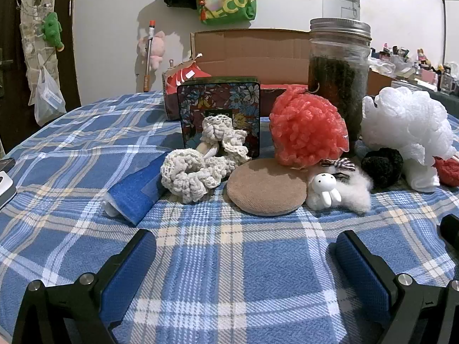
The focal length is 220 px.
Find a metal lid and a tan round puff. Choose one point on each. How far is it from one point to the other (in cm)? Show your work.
Metal lid: pixel (340, 28), depth ≈ 13.2 cm
Tan round puff: pixel (267, 187), depth ≈ 13.9 cm
Gap across the image ≈ 13.7 cm
Depth gap = 13.9 − 13.2 = 0.7 cm
Total distance = √(gap across the image² + depth gap²) = √(13.7² + 0.7²) = 13.7 cm
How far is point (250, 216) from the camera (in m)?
0.13
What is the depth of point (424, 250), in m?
0.09
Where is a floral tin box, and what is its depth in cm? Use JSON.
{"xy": [219, 111], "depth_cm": 17.3}
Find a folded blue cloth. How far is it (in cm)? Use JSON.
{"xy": [133, 192], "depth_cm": 12.4}
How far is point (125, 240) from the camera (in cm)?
10.8
